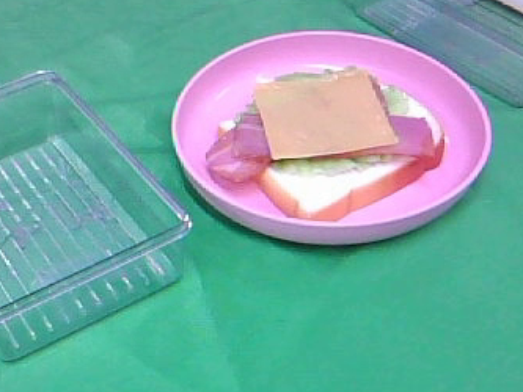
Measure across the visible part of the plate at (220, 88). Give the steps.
Physical span: about 20.7 cm
Opposite edges: (173, 137), (490, 137)
Apparent span = 490 - 173 = 317 px
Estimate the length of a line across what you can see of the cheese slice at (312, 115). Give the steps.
Physical span: about 8.0 cm
Opposite edges: (265, 124), (382, 104)
Apparent span = sqrt((382 - 265)^2 + (124 - 104)^2) = 119 px
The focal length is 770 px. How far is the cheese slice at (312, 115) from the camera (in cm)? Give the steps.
Distance from the camera = focal length * physical span / apparent span = 770 * 8.0 / 119 = 51.8 cm
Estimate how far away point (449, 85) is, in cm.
54.9
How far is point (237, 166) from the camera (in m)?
0.51
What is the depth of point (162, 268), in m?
0.46
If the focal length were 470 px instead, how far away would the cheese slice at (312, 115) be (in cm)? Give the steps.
Distance from the camera = focal length * physical span / apparent span = 470 * 8.0 / 119 = 31.6 cm
